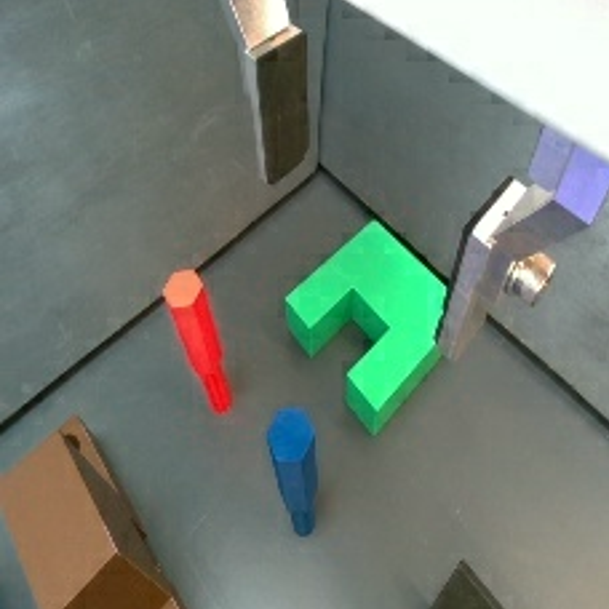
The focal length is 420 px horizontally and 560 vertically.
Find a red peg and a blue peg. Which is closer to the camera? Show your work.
Red peg: at (198, 337), depth: about 24.9 cm
Blue peg: at (295, 474), depth: about 20.0 cm
Compare the depths: 20.0 < 24.9
Closer to the camera: blue peg
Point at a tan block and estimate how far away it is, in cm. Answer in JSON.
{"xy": [81, 546], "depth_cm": 17.3}
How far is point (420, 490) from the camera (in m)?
0.287
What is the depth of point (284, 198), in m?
0.420
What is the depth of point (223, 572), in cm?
26.2
